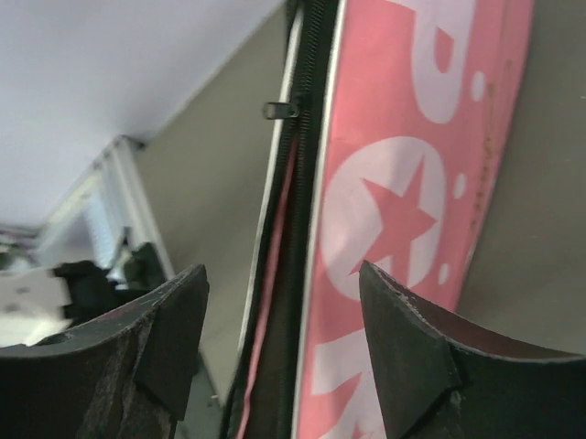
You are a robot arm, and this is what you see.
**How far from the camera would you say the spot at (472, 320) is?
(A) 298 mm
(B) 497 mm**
(A) 298 mm

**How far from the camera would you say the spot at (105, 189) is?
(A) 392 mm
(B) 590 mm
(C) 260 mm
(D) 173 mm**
(B) 590 mm

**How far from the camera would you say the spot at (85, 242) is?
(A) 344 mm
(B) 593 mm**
(B) 593 mm

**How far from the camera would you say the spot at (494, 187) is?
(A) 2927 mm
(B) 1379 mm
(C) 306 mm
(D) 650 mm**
(C) 306 mm

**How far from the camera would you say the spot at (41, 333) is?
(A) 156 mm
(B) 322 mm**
(B) 322 mm

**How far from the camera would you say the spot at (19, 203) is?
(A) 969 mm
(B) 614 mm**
(B) 614 mm

